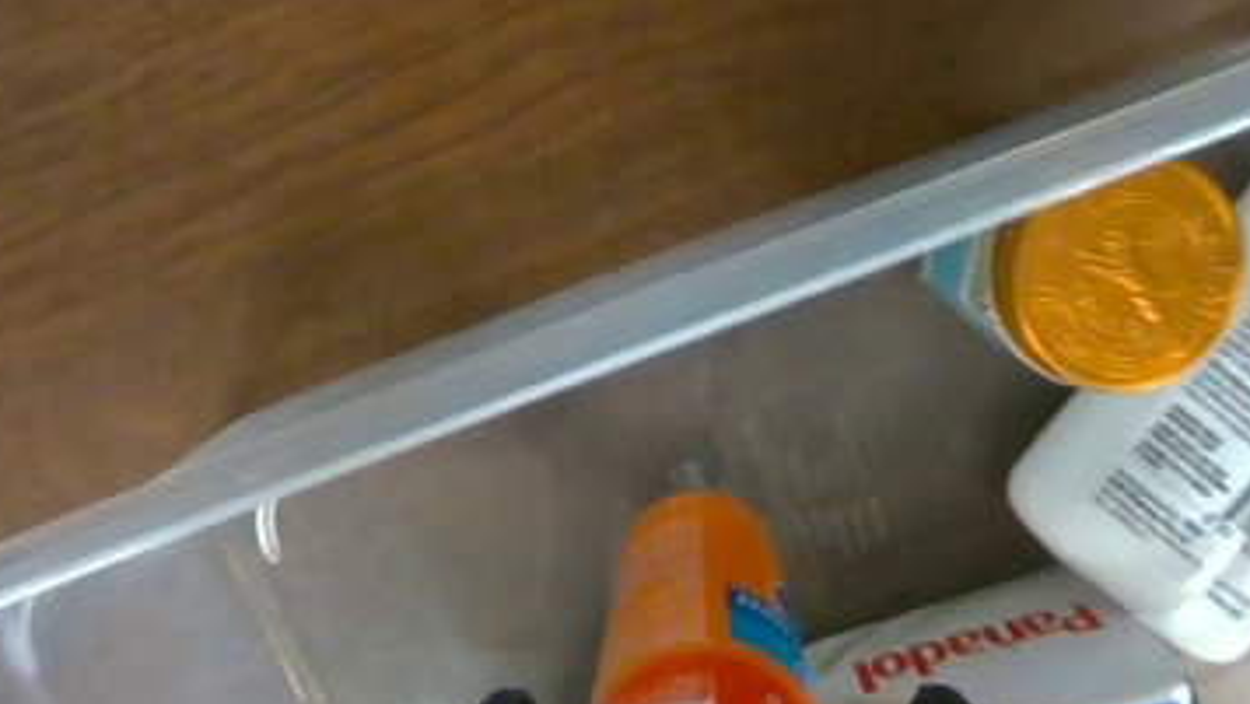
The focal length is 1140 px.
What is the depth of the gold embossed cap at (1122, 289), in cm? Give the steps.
Actual span ≈ 4.0 cm
Edge pixels: (1005, 332), (1242, 246)
Span in pixels = √((1242 - 1005)² + (332 - 246)²) = 252 px
Distance from the camera = focal length × actual span / span in pixels = 1140 × 4.0 / 252 = 18.1 cm
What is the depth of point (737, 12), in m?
0.219
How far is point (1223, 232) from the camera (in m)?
0.180
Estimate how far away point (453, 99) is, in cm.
21.7
